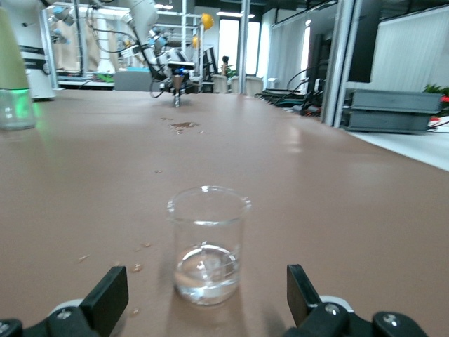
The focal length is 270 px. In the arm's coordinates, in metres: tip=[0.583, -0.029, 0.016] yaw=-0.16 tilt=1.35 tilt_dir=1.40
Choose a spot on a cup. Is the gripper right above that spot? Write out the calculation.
Cup: pixel (206, 214)
Going straight down, the gripper lands at: (206, 300)
Gap right in the image ≈ -0.006 m
Gap up in the image ≈ 0.114 m
Image right, in the arm's axes = (cos(yaw), sin(yaw)) = (cos(-0.16), sin(-0.16)) = (0.987, -0.159)
Image up, in the arm's axes = (-sin(yaw), cos(yaw)) = (0.159, 0.987)
Move = gap right * image right + gap up * image up = -0.006 * (0.987, -0.159) + 0.114 * (0.159, 0.987) = (0.012, 0.113) m
New position = tip + move = (0.583, -0.029) + (0.012, 0.113) = (0.595, 0.084) m
Distance to move = sqrt(0.012^2 + 0.113^2) = 0.114 m
Lined up (within 0.02 m)? 0.114 >= 0.02, so no
